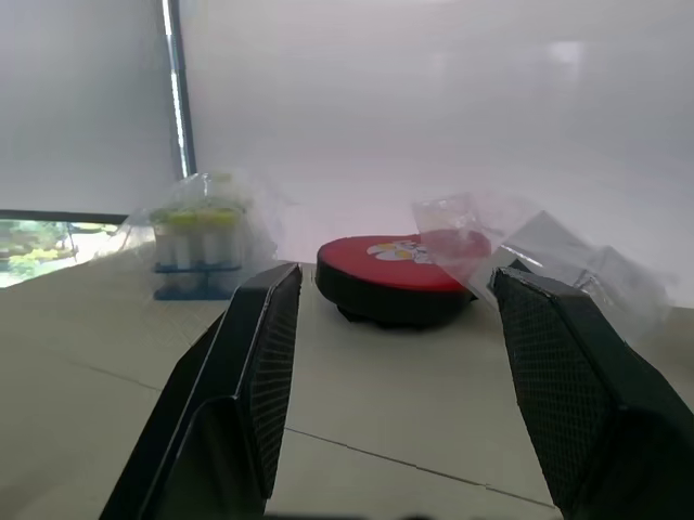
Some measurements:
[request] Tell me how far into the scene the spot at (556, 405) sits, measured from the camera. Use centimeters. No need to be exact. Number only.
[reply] 7
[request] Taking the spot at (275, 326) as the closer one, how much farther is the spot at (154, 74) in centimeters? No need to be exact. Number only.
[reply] 76
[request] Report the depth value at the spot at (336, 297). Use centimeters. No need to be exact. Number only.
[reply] 49
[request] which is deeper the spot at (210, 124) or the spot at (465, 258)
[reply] spot at (210, 124)
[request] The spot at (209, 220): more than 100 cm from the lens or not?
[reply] no
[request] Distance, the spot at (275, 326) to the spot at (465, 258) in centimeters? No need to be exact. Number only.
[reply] 39
